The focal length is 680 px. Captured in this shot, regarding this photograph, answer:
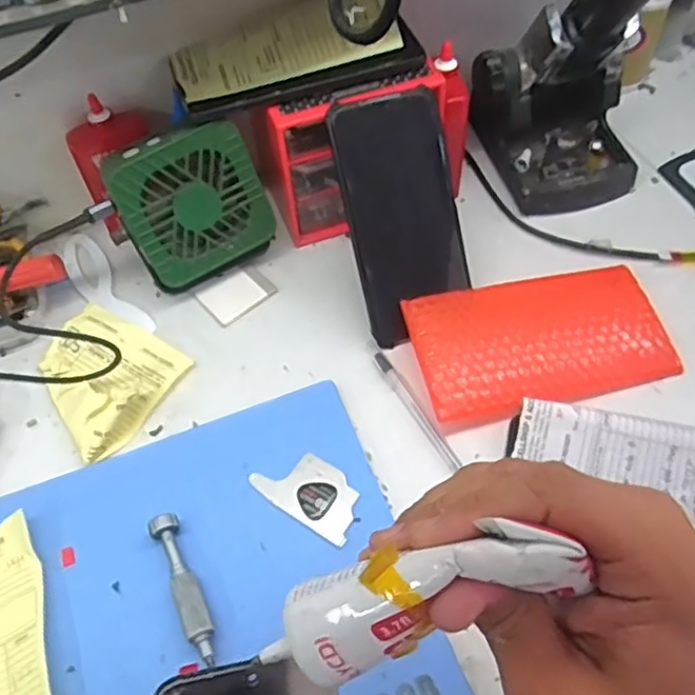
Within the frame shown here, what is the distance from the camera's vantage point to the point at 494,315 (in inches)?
18.51

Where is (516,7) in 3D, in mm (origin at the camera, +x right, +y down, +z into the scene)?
(151, -303, 607)

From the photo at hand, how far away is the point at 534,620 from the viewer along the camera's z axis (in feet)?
0.72

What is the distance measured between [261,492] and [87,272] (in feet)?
0.81

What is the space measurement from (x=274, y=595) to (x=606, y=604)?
223 mm

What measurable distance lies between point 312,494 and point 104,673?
0.489 ft

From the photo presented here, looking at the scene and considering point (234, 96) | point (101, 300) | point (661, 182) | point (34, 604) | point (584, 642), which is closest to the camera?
point (584, 642)

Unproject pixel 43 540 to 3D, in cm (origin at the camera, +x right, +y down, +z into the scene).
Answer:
(-18.4, 11.7, 41.2)

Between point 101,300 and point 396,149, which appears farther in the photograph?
point 101,300

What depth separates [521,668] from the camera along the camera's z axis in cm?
21.5

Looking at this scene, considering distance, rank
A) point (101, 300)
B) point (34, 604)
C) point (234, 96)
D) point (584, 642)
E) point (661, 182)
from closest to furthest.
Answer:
point (584, 642), point (34, 604), point (234, 96), point (101, 300), point (661, 182)

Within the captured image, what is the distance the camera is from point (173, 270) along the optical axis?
1.613 ft

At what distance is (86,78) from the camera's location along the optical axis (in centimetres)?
49.5

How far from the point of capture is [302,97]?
0.47m

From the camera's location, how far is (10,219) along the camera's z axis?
52.5 cm

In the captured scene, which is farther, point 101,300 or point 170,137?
point 101,300

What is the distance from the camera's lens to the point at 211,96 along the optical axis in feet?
1.52

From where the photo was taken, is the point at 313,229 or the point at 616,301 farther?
the point at 313,229

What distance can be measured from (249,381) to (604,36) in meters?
0.35

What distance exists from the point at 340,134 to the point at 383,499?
241mm

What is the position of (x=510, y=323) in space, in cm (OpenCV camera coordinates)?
(11.2, -1.6, 46.8)

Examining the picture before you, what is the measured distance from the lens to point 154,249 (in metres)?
0.48

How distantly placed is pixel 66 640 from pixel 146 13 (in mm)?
407
